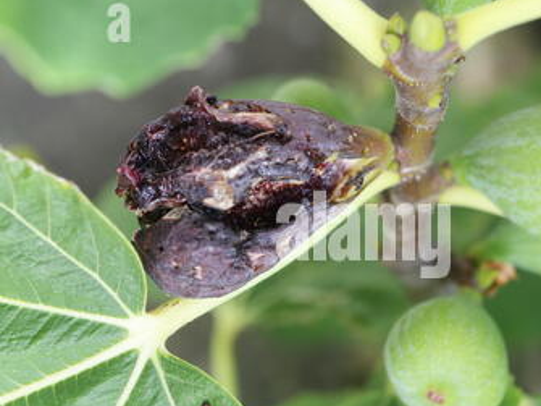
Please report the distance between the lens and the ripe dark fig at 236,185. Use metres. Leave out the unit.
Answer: 0.319
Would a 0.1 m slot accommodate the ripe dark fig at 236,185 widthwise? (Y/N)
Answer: Y
